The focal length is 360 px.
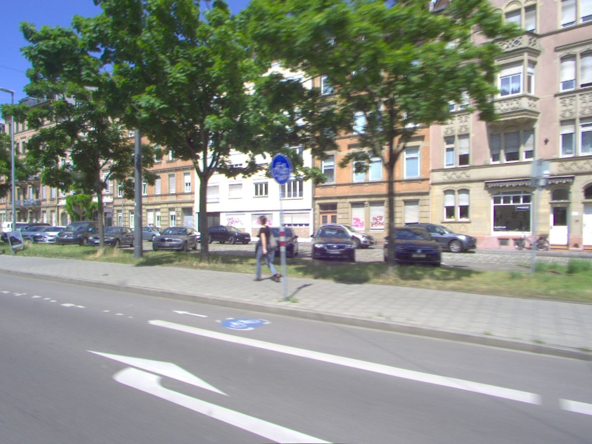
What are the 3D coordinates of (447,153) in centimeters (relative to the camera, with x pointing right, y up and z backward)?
(1041, 451, -2478)

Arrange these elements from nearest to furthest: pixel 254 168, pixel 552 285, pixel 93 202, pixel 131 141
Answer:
pixel 552 285 < pixel 254 168 < pixel 131 141 < pixel 93 202

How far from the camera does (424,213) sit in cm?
2536

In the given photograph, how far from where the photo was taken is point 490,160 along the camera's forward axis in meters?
23.0

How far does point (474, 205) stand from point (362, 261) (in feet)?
39.7

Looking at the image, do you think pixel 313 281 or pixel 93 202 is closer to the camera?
pixel 313 281

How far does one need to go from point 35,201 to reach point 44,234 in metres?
32.7

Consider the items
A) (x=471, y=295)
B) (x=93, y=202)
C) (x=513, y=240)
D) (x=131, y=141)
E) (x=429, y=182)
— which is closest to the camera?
(x=471, y=295)

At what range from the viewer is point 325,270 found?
10992 millimetres

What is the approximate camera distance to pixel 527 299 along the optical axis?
7180mm

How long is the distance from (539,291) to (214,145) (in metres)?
10.6

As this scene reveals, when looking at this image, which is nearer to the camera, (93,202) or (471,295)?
(471,295)

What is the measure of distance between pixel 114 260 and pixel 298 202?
17718 millimetres

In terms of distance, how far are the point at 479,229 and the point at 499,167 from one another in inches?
154

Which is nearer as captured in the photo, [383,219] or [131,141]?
[131,141]

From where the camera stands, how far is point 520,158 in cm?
2263

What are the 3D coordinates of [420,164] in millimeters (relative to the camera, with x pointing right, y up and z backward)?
(8825, 3908, -25721)

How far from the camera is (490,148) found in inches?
905

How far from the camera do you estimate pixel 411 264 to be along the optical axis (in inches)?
481

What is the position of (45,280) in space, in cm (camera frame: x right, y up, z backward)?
(-788, -176, -1159)

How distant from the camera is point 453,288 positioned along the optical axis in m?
8.11

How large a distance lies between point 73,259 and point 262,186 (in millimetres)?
21150

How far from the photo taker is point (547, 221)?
69.0ft
